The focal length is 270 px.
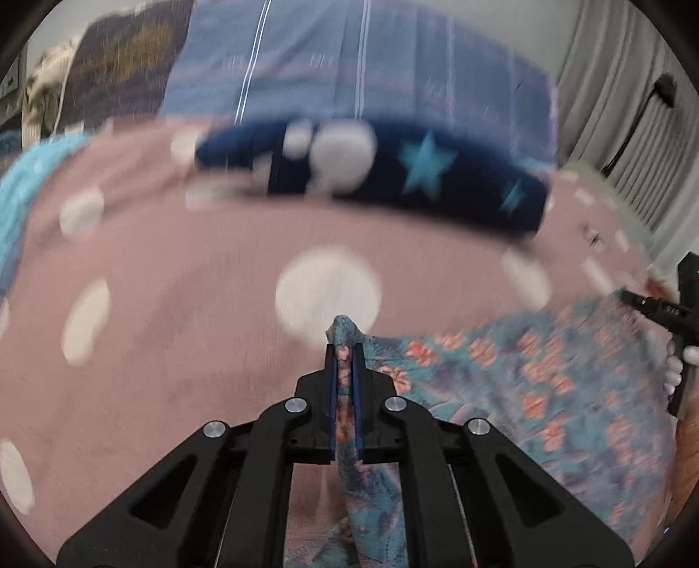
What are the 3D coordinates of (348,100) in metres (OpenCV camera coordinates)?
(0.007, -0.494, 0.600)

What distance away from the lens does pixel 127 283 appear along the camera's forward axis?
0.157 metres

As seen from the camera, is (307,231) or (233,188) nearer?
(307,231)

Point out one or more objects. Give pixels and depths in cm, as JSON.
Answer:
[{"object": "blue striped sheet", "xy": [350, 65], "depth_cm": 56.8}, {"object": "pink blanket", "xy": [183, 306], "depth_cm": 15.4}]

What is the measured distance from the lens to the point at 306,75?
1.819 ft

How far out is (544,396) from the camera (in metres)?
0.137

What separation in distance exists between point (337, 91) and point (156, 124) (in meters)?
0.472

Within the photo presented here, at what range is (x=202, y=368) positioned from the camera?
131 mm

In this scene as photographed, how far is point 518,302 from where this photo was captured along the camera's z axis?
0.196 m

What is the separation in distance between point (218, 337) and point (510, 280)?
240mm

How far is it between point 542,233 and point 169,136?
596mm

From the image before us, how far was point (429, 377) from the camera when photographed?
0.457 feet

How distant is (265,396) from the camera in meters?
0.129

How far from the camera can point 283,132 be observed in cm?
22.5

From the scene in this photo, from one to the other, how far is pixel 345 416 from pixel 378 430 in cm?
4.4

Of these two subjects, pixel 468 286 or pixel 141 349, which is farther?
pixel 468 286

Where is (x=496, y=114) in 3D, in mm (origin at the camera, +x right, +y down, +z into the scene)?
(544, -612, 713)

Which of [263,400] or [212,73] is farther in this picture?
[212,73]
